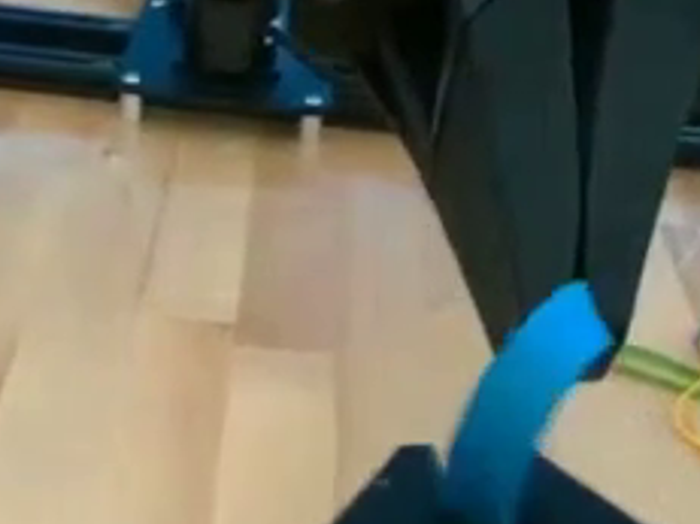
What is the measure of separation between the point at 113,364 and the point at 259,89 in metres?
0.230

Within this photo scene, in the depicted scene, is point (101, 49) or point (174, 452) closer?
point (174, 452)

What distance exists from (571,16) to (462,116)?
0.018 metres

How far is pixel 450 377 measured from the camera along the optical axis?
0.450 metres

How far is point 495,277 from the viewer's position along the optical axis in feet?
0.359

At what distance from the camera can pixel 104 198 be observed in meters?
0.521

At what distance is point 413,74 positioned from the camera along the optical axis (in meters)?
0.141

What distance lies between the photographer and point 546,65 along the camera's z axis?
0.354 ft

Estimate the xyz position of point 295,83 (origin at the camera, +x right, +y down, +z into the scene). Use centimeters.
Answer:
(-3.3, -10.7, 60.0)

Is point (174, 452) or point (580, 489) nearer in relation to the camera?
point (580, 489)

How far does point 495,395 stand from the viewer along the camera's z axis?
0.302ft

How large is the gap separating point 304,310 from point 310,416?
0.069 m

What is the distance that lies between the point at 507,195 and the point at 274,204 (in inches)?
17.30

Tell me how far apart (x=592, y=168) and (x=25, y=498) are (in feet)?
1.029

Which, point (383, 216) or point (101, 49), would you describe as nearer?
point (383, 216)

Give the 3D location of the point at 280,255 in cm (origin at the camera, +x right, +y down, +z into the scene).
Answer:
(-3.6, -0.2, 50.3)

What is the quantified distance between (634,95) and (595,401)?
361 millimetres

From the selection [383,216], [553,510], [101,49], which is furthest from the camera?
[101,49]

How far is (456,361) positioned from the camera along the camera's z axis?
0.458 meters

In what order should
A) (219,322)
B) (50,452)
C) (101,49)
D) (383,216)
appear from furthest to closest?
1. (101,49)
2. (383,216)
3. (219,322)
4. (50,452)

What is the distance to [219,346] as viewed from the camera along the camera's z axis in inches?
17.52

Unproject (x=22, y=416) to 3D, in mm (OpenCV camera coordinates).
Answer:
(-133, 63, 395)

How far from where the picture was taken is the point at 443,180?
125 mm
